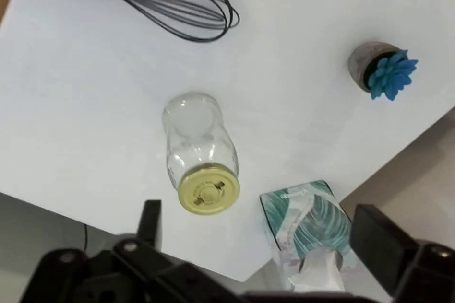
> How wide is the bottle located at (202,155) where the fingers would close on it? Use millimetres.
78 millimetres.
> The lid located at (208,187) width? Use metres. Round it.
0.06 metres.
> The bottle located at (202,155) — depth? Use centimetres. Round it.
38 centimetres.
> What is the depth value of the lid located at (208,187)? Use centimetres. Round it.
37 centimetres.
